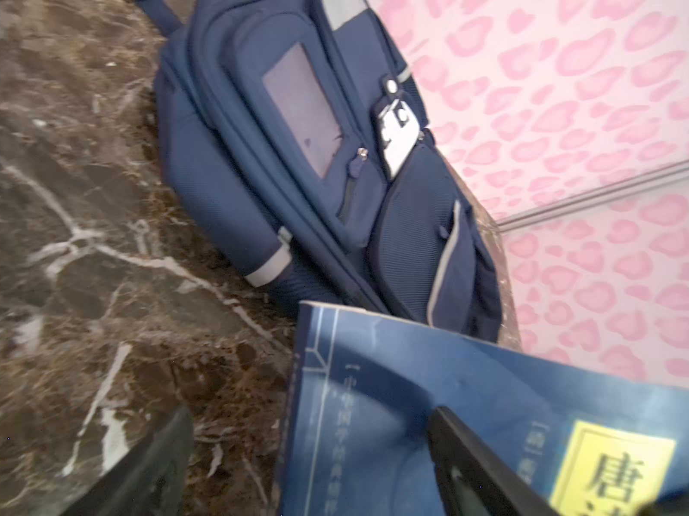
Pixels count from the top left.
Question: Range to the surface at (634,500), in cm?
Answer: 11.0 cm.

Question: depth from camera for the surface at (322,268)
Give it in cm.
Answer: 21.7 cm.

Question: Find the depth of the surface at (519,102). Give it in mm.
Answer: 606 mm.

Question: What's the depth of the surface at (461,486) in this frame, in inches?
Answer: 3.2 in.

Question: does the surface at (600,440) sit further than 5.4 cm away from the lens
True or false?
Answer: True.

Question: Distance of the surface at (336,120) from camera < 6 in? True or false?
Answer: False.

